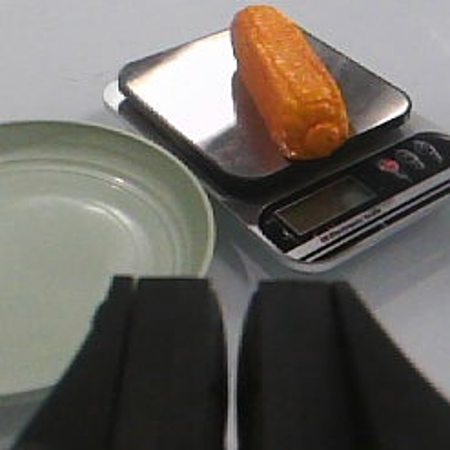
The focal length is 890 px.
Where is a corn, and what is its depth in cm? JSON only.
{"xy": [283, 73], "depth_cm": 47.3}
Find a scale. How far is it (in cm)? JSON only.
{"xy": [319, 210], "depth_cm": 46.3}
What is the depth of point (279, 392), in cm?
9.0
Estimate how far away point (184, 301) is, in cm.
10.4
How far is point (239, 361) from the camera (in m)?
0.10
